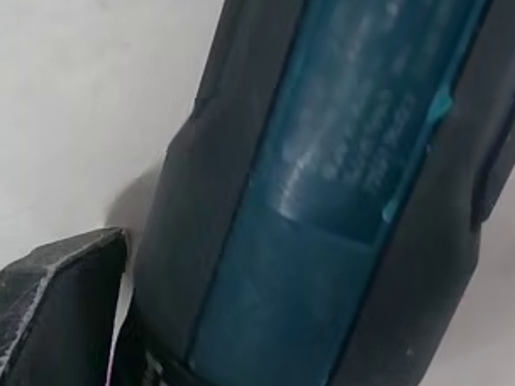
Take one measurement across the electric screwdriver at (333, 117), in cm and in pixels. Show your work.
Real span ≈ 3.5 cm
Endpoints: (208, 62), (498, 190)
Span in pixels = √((498 − 208)² + (190 − 62)²) = 317 px
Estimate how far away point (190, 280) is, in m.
0.072
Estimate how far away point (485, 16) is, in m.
0.061
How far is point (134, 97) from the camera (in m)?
0.093
